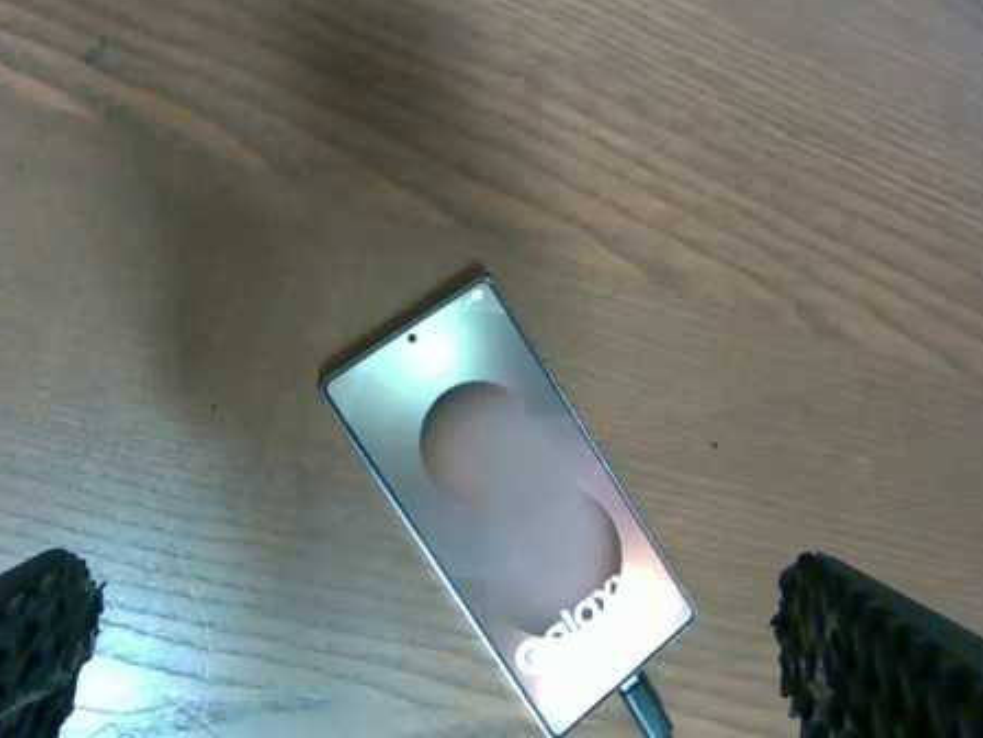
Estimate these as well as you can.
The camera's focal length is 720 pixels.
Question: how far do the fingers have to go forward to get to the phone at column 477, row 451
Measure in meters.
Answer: 0.150 meters

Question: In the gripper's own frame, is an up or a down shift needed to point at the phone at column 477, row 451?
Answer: down

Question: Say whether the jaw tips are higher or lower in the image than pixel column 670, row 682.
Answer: higher

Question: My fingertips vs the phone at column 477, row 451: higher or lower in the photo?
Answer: lower

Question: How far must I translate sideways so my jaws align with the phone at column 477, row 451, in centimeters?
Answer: right 1.4 centimeters

